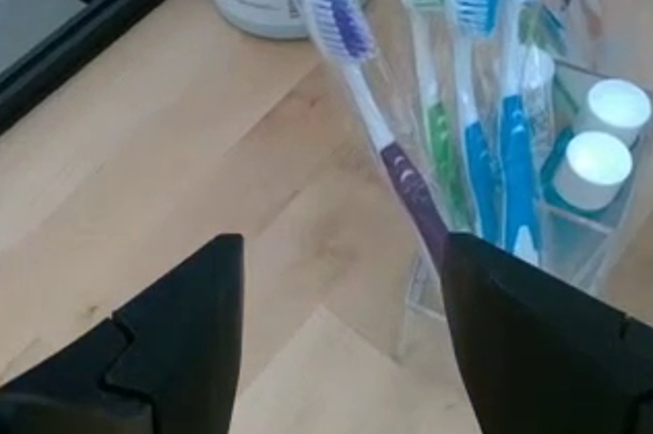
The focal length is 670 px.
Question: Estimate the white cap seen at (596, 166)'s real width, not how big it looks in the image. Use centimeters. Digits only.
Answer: 2.0

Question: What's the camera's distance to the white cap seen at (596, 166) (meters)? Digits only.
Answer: 0.233

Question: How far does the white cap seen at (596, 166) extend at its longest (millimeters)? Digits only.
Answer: 29

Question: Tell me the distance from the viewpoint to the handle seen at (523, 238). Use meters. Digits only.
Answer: 0.242

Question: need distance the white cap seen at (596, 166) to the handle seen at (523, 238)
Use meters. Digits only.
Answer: 0.036

